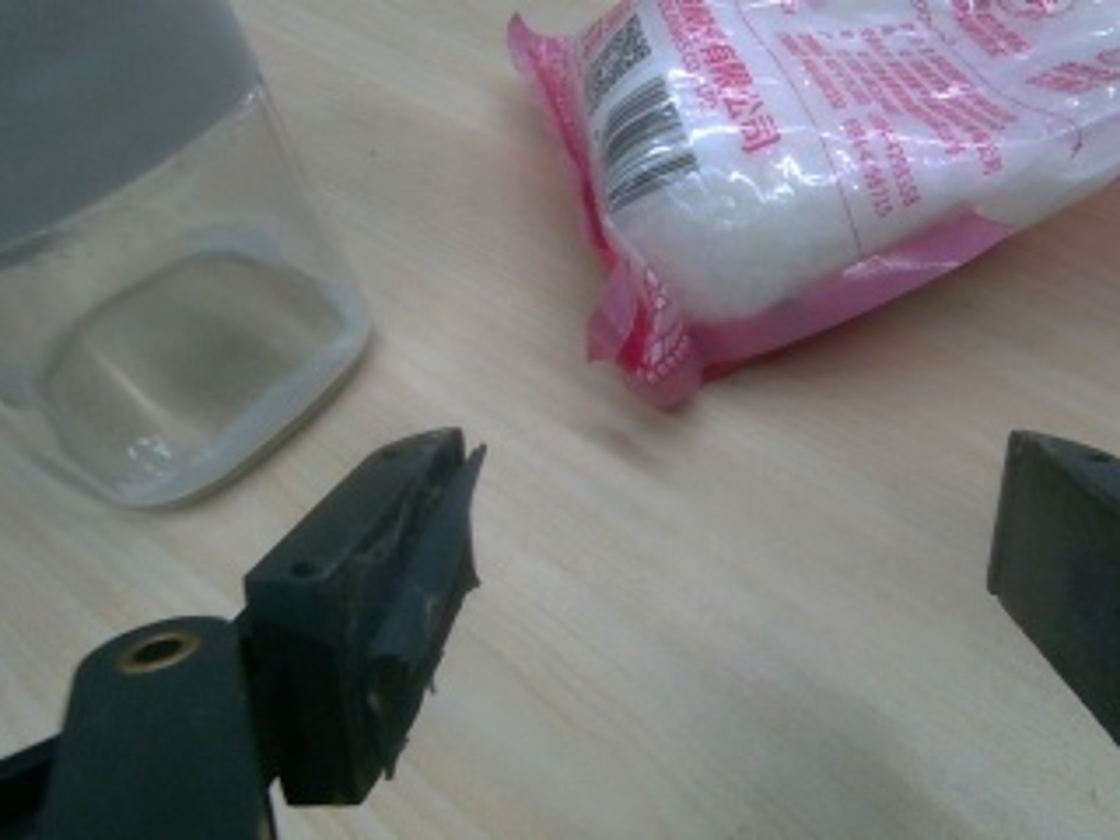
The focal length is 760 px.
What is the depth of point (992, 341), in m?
0.178
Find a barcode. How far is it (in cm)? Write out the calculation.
Position in the image: (649, 159)
Edge pixels: (602, 160), (681, 121)
Apparent size = √((681 - 602)² + (160 - 121)²) = 88 px
True size ≈ 1.9 cm
Depth = focal length · true size / apparent size = 760 · 1.9 / 88 = 16.4 cm
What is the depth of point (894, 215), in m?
0.146
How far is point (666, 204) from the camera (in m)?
0.152
